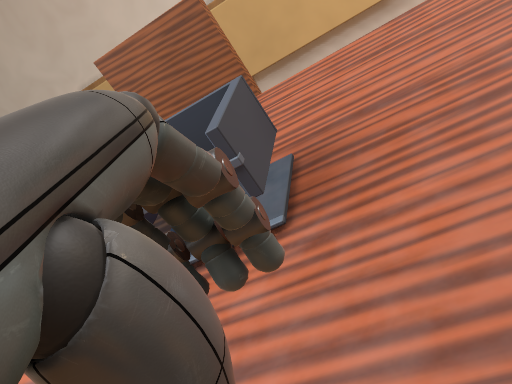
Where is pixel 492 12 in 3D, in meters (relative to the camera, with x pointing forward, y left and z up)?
(0.769, -0.377, 0.286)

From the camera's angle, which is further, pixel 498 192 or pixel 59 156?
pixel 498 192

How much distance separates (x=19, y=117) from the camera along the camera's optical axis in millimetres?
100

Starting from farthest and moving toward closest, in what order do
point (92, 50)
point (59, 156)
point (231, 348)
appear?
point (92, 50), point (231, 348), point (59, 156)

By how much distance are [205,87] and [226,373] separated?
1.846 metres

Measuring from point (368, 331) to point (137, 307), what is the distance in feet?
1.099

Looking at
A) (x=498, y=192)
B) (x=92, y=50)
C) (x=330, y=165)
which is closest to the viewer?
(x=498, y=192)

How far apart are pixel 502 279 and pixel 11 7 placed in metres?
4.552

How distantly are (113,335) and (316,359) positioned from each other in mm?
340

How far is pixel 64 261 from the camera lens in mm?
82

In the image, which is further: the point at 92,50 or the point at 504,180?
the point at 92,50

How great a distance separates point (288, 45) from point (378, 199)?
343.5 cm

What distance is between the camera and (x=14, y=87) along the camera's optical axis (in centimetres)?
438.6

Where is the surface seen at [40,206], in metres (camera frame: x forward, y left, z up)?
(0.083, 0.037, -0.002)

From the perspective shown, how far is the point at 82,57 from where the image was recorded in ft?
13.629

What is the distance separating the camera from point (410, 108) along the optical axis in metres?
0.662

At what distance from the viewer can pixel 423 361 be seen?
1.111 feet

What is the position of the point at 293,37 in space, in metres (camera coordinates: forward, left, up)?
(3.727, -0.290, 1.194)

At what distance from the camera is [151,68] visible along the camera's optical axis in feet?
6.140

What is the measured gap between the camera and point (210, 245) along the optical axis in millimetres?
221

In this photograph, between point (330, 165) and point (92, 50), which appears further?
point (92, 50)

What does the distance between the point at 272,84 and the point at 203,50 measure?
91.20 inches

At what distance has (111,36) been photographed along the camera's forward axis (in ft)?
13.206
